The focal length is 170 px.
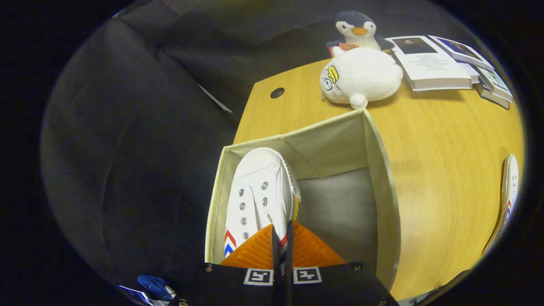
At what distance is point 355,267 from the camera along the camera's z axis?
0.059 metres

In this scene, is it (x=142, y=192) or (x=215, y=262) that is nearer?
(x=215, y=262)

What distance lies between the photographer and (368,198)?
244mm

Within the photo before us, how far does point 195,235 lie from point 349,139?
0.869m

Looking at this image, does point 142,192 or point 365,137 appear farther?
point 142,192

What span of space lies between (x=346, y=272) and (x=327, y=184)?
0.845 ft

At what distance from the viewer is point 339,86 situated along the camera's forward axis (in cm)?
30.5

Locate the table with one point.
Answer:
(440, 164)

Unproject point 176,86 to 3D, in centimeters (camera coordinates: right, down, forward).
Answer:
(-48.5, -39.1, 68.0)

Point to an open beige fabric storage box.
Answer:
(381, 173)

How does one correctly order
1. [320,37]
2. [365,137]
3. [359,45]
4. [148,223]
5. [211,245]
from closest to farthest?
1. [211,245]
2. [365,137]
3. [359,45]
4. [320,37]
5. [148,223]

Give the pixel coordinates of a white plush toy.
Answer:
(361, 76)

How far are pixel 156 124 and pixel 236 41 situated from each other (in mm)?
539

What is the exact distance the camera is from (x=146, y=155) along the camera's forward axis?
0.581 m

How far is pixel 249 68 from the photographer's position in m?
0.680

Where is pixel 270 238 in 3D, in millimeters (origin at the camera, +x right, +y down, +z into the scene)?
(-2, 73, 109)

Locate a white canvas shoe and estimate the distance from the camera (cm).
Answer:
(257, 194), 15.5 cm

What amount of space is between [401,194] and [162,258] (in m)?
0.962

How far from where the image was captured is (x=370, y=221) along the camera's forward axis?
0.222m

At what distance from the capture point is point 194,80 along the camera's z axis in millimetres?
764

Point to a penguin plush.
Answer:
[359,29]

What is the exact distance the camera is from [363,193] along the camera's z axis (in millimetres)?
253
